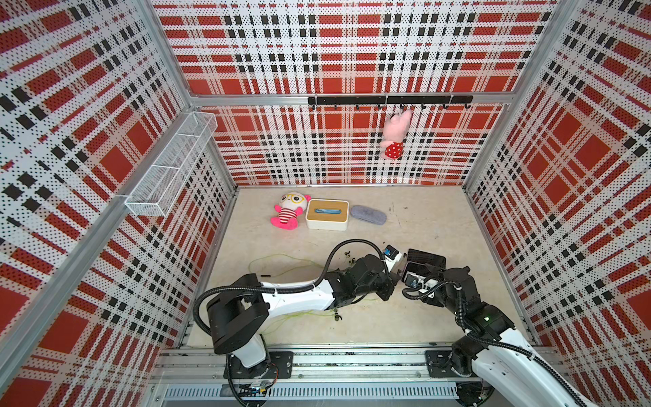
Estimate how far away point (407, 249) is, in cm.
100.7
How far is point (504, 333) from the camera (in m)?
0.530
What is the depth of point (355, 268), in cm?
61.6
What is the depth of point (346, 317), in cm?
84.2
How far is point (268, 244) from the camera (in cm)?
103.5
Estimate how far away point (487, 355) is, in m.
0.627
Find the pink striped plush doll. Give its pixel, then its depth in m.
(292, 204), 1.081 m
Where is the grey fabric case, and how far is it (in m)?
(359, 212), 1.089 m
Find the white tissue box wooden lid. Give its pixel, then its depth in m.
(327, 214), 1.053 m
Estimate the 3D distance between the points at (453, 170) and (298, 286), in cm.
99.9
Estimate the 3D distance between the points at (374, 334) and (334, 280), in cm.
32.3
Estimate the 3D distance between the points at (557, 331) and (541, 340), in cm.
9.3
